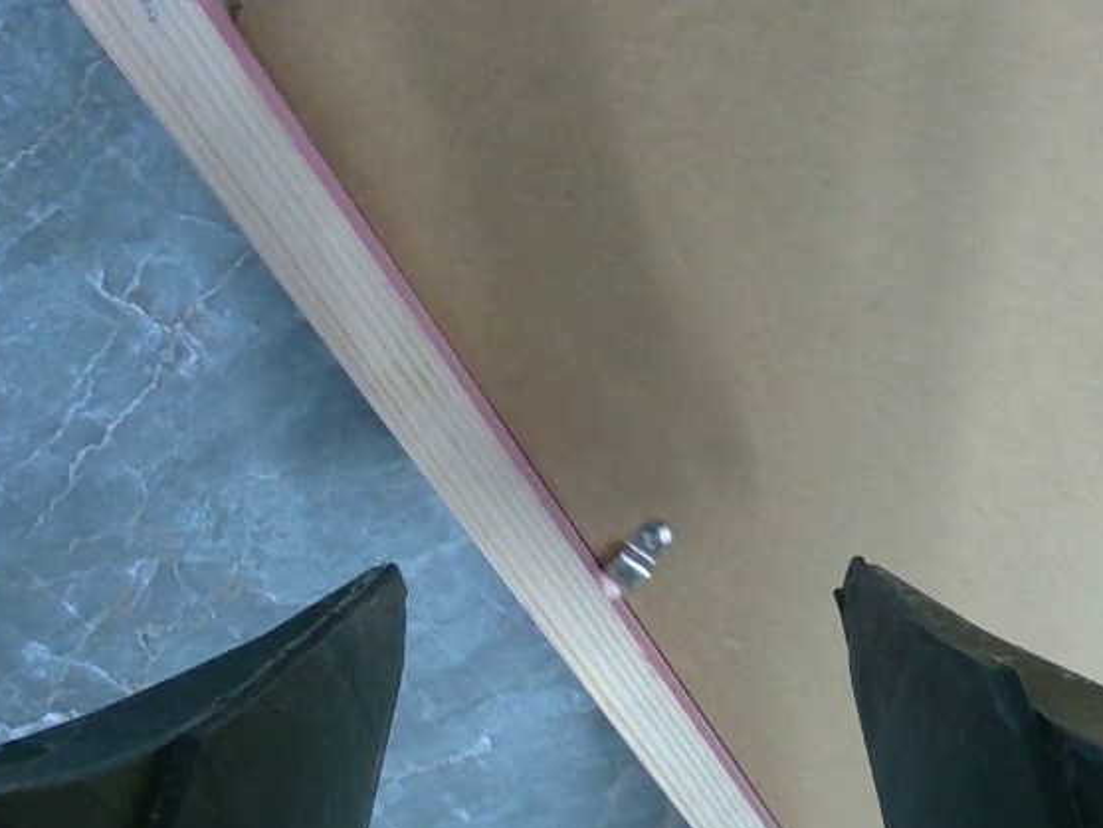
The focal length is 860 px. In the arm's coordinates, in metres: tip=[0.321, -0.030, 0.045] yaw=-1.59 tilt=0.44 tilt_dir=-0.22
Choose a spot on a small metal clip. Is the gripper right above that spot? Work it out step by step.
Small metal clip: at (638, 555)
Spot straight below the gripper: (611, 494)
Gap right in the picture ≈ 0.005 m
Gap up in the picture ≈ -0.013 m
Picture right, in the arm's axes = (cos(yaw), sin(yaw)) = (cos(-1.59), sin(-1.59)) = (-0.019, -1.000)
Picture up, in the arm's axes = (-sin(yaw), cos(yaw)) = (1.000, -0.019)
Move = gap right * picture right + gap up * picture up = 0.005 * (-0.019, -1.000) + (-0.013) * (1.000, -0.019) = (-0.013, -0.005) m
Goal = tip + move = (0.321, -0.030) + (-0.013, -0.005) = (0.308, -0.035) m
Length of the move = sqrt((-0.013)^2 + (-0.005)^2) = 0.014 m
Lined up (within 0.02 m)? 0.014 < 0.02, so yes
